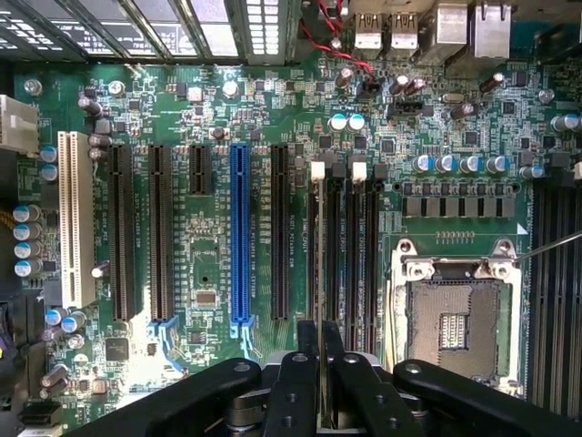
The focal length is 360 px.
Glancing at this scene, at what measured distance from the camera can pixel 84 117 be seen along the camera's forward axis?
18.3 centimetres

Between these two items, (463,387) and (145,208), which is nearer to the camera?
(463,387)

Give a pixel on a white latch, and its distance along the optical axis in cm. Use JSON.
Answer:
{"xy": [356, 169], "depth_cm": 17.2}

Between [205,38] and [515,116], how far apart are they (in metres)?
0.17

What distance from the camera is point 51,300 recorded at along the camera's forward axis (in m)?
0.18

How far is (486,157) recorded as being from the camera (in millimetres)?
194

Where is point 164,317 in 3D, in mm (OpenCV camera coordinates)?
(-64, 48, 182)

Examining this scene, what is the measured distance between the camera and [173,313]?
0.19 metres

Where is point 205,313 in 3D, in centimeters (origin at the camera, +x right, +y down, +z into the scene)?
(-4.6, 4.9, 19.1)

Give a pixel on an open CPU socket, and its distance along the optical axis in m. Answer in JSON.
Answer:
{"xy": [455, 319], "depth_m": 0.195}

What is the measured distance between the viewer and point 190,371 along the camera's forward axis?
0.19m

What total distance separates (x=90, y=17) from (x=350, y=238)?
152mm

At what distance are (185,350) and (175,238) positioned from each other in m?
0.06

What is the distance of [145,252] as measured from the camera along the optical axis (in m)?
0.19

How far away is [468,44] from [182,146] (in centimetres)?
14.8

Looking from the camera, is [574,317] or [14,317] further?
[574,317]

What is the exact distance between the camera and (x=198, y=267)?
19.0 cm

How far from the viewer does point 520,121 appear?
193 mm

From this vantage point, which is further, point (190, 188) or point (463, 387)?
point (190, 188)

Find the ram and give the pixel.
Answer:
[320, 305]
